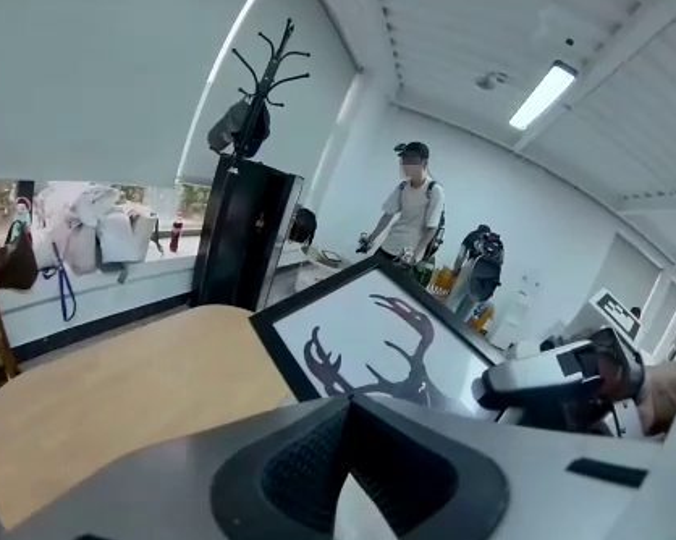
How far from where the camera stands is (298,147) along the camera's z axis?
7.241 feet

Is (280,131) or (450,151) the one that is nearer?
(280,131)

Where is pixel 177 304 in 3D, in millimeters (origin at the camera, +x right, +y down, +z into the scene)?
(-1069, 228, 1453)

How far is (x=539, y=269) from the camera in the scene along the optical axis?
2.899m

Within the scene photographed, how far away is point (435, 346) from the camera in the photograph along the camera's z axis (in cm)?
19.0

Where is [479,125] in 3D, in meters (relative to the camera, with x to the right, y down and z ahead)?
(2.019, -2.099, 2.910)

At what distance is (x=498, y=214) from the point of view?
3.041m

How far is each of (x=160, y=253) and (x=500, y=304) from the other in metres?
3.906

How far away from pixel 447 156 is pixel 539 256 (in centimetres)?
197.6

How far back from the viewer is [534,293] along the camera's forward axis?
2.915 metres

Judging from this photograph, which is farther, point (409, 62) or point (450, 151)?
point (450, 151)

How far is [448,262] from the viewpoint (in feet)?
10.798

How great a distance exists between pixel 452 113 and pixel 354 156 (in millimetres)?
1635

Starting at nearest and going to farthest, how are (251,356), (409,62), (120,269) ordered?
(251,356)
(120,269)
(409,62)

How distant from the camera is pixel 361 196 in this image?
3.524 meters

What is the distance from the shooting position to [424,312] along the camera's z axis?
0.215 metres

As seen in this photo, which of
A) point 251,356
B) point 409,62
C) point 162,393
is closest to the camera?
point 162,393

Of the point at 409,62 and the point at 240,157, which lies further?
the point at 409,62

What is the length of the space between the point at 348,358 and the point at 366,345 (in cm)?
1.9

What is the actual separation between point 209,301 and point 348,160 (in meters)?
2.374

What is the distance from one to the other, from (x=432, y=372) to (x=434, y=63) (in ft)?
10.970

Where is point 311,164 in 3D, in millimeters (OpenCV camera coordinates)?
(-296, -1164, 2551)

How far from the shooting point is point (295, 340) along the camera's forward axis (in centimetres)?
18.2
